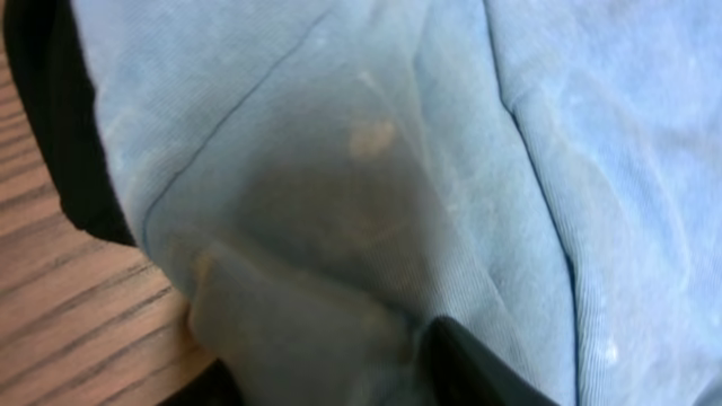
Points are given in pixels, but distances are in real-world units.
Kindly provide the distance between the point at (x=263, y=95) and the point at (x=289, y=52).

It comes to 0.5 inches.

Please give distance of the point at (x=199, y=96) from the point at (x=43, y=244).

roughly 2.5 inches

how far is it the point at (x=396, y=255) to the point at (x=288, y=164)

roughly 1.3 inches

